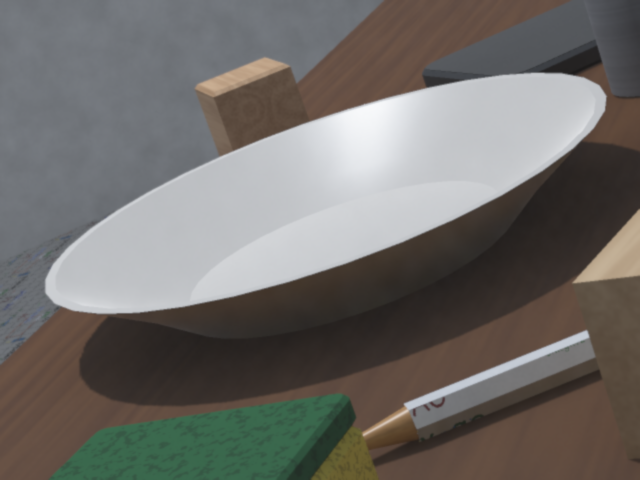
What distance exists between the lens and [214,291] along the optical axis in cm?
51.3

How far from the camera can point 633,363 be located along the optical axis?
0.326m

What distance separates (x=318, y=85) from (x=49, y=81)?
3365mm

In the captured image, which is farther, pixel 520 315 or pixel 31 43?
pixel 31 43

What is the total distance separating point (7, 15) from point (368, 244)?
11.808ft

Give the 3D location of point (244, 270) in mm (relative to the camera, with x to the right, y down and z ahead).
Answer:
(-22, 9, 523)

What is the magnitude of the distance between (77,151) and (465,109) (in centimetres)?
360.2

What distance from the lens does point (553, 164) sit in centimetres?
45.1

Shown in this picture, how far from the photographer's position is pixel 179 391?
0.455 m

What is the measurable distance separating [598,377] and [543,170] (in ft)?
0.275

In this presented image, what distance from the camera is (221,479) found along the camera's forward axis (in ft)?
1.046

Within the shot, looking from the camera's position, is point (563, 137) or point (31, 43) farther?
point (31, 43)

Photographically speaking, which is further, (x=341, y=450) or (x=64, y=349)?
(x=64, y=349)

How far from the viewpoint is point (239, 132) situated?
0.657 metres

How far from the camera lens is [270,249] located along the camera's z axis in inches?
21.03

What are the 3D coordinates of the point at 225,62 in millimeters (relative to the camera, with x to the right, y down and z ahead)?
(-221, -416, 4228)

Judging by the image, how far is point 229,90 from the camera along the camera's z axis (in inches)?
25.70
